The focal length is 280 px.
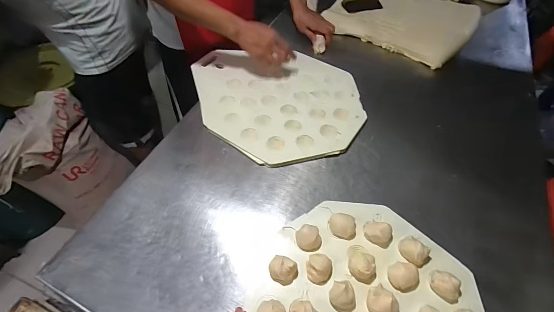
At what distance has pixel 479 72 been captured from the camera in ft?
3.54

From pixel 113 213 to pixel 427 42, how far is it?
3.430 ft

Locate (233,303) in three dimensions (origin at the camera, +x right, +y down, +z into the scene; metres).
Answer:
(-0.074, 0.254, 0.481)

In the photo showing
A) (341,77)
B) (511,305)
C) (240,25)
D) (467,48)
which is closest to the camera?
(511,305)

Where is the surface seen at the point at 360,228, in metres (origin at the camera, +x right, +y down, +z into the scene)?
(0.165, 0.144, 0.555)

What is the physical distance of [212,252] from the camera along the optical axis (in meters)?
0.54

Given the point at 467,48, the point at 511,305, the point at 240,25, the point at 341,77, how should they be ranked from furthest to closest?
the point at 467,48, the point at 341,77, the point at 240,25, the point at 511,305

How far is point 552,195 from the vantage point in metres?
0.83

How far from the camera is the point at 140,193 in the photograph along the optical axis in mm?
611

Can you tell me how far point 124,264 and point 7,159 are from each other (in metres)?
0.76

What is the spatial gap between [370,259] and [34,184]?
1190 mm

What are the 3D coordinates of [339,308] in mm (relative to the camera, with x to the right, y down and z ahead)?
(105, 255, 467)

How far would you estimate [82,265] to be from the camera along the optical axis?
520 mm

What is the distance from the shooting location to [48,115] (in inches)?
40.65

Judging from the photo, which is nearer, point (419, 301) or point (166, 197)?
point (419, 301)

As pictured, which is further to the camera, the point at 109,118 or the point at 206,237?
the point at 109,118

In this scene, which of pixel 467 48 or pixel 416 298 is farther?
pixel 467 48

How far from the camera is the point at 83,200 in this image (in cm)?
119.6

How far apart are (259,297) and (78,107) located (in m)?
1.10

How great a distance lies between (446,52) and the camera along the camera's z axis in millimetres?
907

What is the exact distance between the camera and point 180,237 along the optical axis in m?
0.55

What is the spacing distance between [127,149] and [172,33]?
672 mm

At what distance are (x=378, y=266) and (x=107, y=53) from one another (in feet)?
3.36
